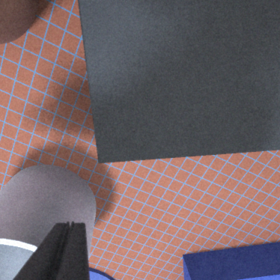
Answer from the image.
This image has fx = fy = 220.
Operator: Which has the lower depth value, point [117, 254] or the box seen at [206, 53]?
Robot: Going with the box seen at [206, 53].
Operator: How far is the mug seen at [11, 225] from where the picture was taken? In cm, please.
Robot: 10cm, roughly.
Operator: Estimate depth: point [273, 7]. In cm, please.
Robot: Somewhere near 11cm.
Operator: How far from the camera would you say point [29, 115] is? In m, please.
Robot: It's about 0.15m away.
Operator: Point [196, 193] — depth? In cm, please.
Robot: Point [196, 193] sits about 18cm away.
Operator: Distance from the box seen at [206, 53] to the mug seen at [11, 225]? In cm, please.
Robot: Around 12cm.
